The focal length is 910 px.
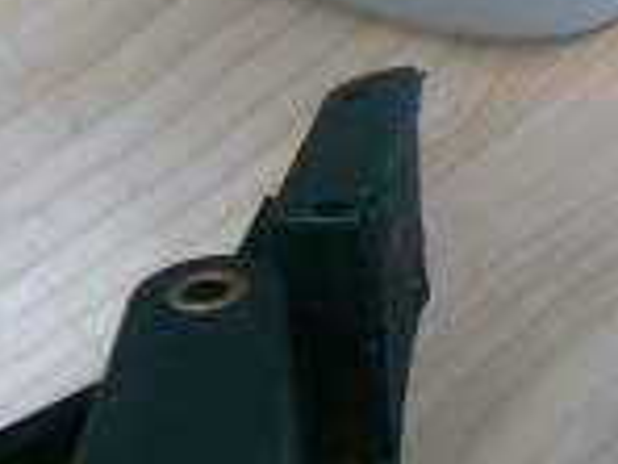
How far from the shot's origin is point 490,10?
0.17 meters

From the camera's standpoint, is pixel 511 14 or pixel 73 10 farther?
pixel 73 10

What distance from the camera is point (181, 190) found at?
185 mm

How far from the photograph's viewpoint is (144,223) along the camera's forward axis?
0.18m

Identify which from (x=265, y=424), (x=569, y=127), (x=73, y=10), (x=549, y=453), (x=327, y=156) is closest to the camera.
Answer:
(x=265, y=424)

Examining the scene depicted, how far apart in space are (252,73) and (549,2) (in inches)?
2.46

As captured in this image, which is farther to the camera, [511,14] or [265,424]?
[511,14]

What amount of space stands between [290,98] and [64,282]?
54 mm

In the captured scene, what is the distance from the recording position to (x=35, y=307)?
181 mm

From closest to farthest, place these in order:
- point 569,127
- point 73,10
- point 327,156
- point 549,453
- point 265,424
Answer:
point 265,424, point 327,156, point 549,453, point 569,127, point 73,10

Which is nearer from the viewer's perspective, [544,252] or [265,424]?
[265,424]

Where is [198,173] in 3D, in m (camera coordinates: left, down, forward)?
(0.021, -0.012, 0.185)

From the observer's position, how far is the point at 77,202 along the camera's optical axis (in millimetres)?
187

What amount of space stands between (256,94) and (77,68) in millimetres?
37

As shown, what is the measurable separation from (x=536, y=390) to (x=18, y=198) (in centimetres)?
10.5

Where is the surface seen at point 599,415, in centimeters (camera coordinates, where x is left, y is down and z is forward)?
(-5.2, 3.3, 15.8)

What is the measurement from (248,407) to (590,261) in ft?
0.38

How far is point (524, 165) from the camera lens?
17.6 cm

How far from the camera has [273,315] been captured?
75 millimetres

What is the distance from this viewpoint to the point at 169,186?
0.608 ft

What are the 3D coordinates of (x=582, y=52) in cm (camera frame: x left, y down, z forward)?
(-5.7, -3.8, 18.3)

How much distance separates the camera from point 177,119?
19.0cm
